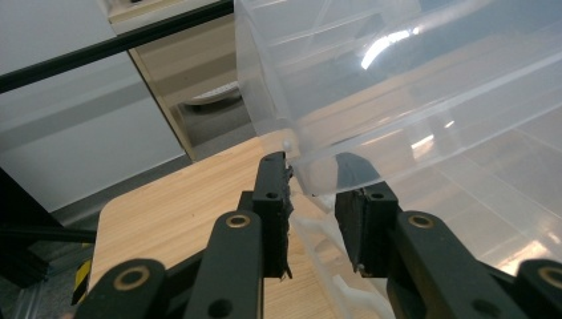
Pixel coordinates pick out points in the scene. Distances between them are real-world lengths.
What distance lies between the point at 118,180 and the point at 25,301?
56.2 cm

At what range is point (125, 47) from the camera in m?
0.88

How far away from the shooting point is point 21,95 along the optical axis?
43.02 inches

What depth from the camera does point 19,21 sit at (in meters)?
0.99

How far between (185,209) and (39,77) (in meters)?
0.78

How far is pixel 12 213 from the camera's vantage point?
1.04 m

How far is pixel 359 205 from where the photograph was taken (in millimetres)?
84

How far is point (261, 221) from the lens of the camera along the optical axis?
80 mm

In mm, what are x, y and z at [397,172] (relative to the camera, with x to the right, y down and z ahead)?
(36, 4, 89)

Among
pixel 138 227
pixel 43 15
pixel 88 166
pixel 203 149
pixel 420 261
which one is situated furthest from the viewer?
pixel 203 149

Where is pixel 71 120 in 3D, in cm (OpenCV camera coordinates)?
(-87.4, -16.3, 119.5)

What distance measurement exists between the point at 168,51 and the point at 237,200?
106.9cm

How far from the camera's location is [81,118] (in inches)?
47.49

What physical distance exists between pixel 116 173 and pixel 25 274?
501 millimetres

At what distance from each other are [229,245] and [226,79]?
1.40 metres

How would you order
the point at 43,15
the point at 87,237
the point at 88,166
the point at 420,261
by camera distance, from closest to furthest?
the point at 420,261 < the point at 43,15 < the point at 87,237 < the point at 88,166

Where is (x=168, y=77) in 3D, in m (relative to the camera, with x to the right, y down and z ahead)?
(-0.502, -0.363, 1.279)

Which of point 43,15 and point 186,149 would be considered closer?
point 43,15

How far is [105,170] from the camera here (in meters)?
1.36

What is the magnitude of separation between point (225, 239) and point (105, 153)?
1.48 meters

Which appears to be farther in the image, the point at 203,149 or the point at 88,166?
the point at 203,149

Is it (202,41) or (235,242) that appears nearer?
(235,242)

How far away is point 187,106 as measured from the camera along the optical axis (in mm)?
2018
